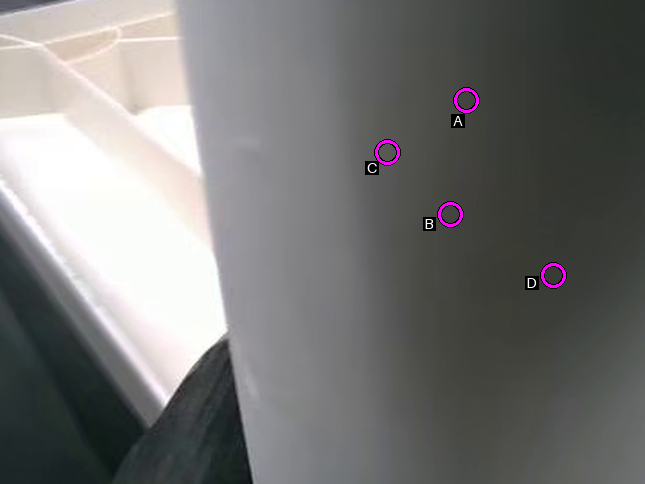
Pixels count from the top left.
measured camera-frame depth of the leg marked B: 48mm
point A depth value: 44mm
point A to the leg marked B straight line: 9mm
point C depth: 47mm
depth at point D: 49mm
